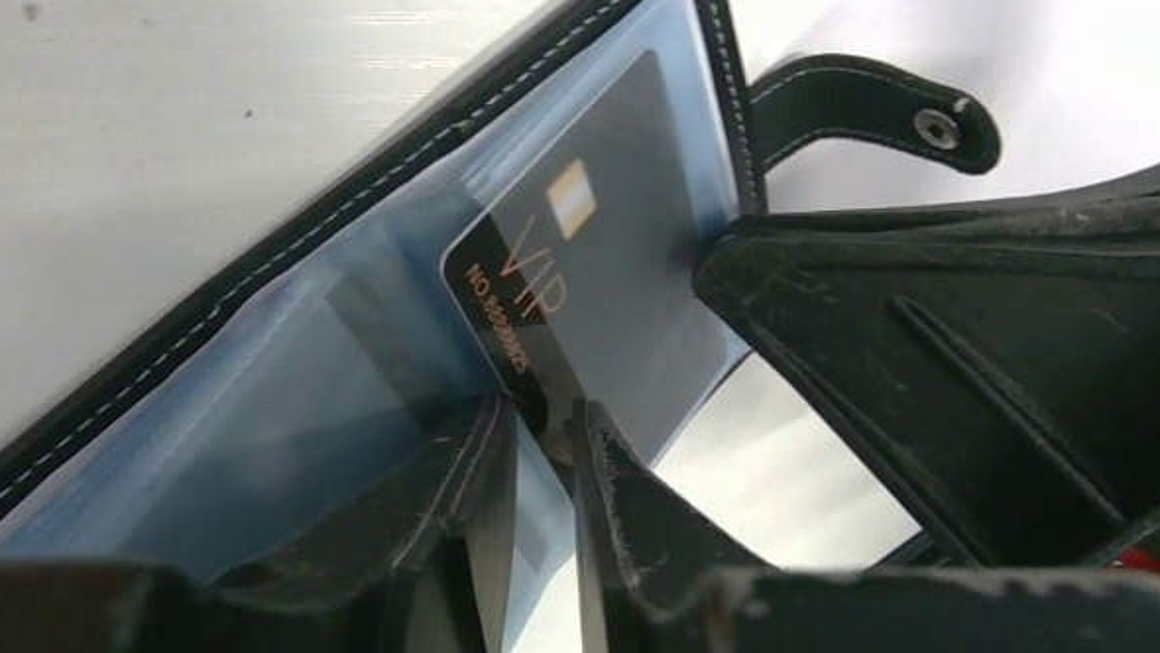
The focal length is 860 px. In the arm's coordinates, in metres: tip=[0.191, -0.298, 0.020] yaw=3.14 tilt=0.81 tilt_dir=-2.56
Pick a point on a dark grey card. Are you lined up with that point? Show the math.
Dark grey card: at (608, 231)
Where the gripper would land, going straight down: (536, 409)
Offset right in the picture ≈ 0.017 m
Offset up in the picture ≈ 0.029 m
Picture right, in the arm's axes = (cos(yaw), sin(yaw)) = (cos(3.14), sin(3.14)) = (-1.000, 0.002)
Picture up, in the arm's axes = (-sin(yaw), cos(yaw)) = (-0.002, -1.000)
Move = offset right × picture right + offset up × picture up = 0.017 × (-1.000, 0.002) + 0.029 × (-0.002, -1.000) = (-0.017, -0.029) m
New position = tip + move = (0.191, -0.298) + (-0.017, -0.029) = (0.174, -0.327) m
Distance to move = √((-0.017)² + (-0.029)²) = 0.034 m
Lined up (within 0.02 m)? 0.034 ≥ 0.02, so no
